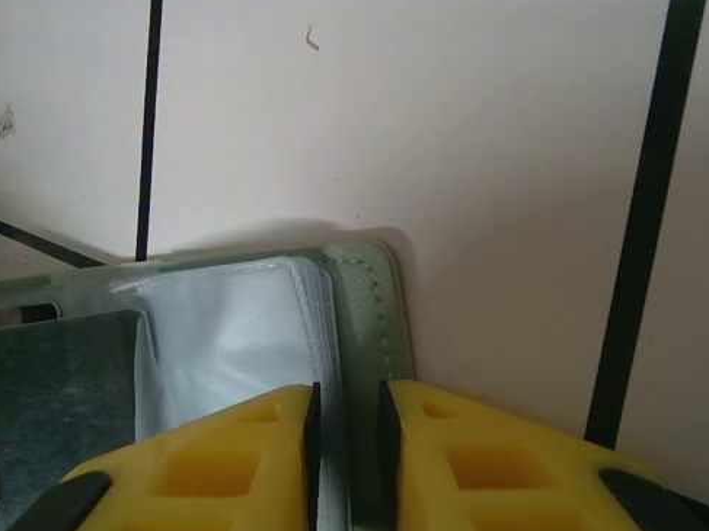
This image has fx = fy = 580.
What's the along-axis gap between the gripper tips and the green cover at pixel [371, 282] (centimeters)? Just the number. 1.1
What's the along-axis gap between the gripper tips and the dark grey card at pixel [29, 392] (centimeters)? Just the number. 2.2
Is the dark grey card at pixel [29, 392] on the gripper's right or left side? left
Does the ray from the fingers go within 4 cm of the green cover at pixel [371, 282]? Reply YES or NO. YES.
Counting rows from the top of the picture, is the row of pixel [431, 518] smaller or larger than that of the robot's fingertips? Larger.
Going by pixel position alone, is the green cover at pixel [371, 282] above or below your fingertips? Above.
